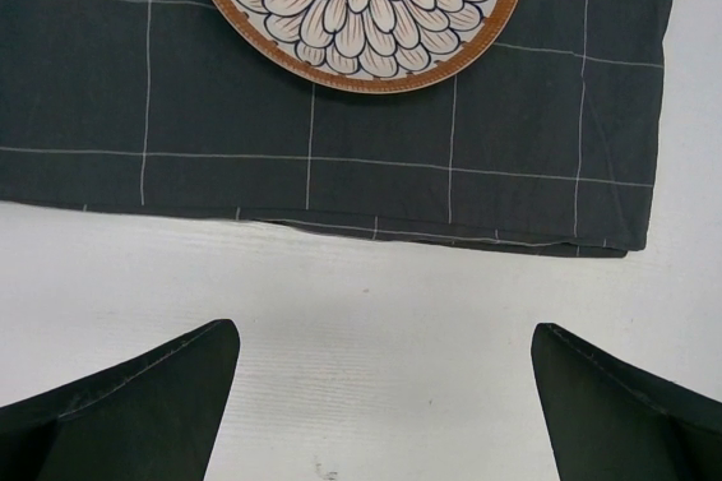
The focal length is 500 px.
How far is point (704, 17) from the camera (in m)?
0.383
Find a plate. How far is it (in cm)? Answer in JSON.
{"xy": [373, 27], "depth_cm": 31.6}
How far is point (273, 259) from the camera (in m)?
0.322
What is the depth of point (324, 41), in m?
0.307
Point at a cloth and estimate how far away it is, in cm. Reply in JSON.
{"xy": [140, 107], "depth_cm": 29.0}
